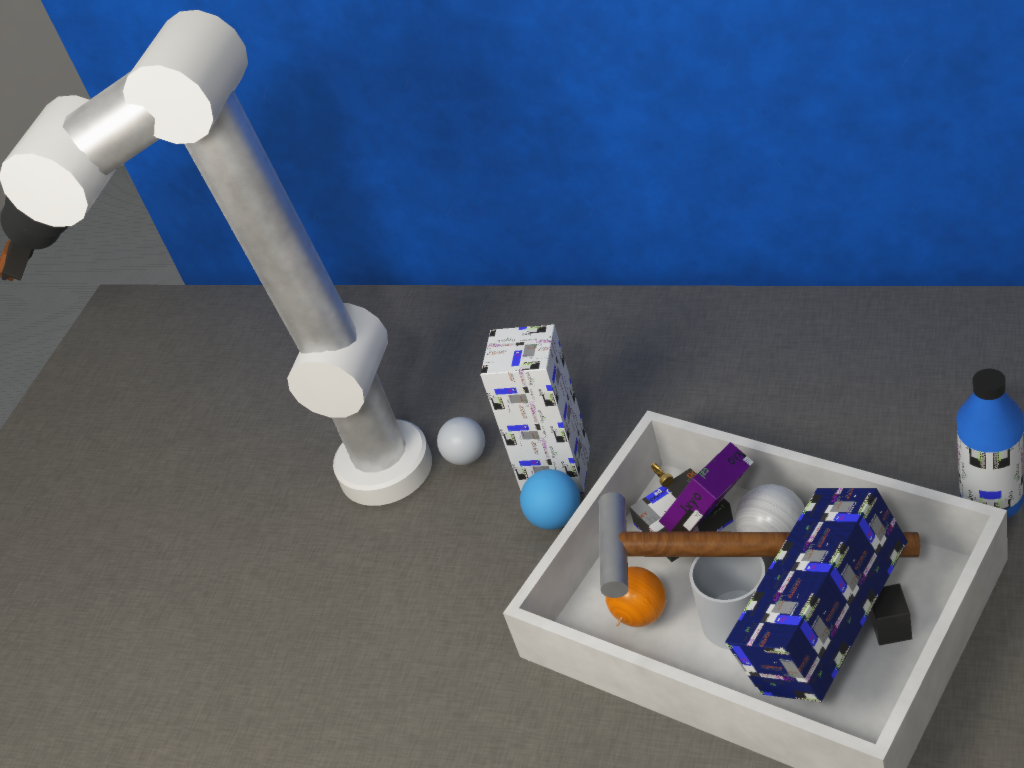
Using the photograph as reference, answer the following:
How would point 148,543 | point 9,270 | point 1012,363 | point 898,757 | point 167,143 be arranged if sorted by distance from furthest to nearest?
1. point 167,143
2. point 148,543
3. point 1012,363
4. point 9,270
5. point 898,757

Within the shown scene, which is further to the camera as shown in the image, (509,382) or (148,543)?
(148,543)

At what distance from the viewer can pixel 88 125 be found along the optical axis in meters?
1.374

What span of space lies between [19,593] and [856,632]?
0.997 m

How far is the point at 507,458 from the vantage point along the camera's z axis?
67.71 inches

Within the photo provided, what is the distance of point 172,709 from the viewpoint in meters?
1.567

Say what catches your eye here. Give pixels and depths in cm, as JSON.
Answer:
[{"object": "bottle", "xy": [991, 444], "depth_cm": 141.4}, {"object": "ball", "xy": [549, 499], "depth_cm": 157.7}]

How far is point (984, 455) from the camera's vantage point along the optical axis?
1.427 meters

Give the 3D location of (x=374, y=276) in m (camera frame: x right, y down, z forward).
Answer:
(-0.215, -0.168, 2.281)

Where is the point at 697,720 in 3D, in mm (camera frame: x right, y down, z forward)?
(176, 320, 1385)

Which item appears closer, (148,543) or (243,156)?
(243,156)

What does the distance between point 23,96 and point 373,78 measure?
232.4cm

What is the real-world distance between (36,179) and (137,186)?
925 mm

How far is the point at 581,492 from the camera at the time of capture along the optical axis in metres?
1.650

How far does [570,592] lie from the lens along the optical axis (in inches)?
60.65

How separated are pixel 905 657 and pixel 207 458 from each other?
0.901 meters

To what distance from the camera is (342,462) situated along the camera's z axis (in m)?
1.730

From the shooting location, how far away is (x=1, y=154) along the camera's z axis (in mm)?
4074
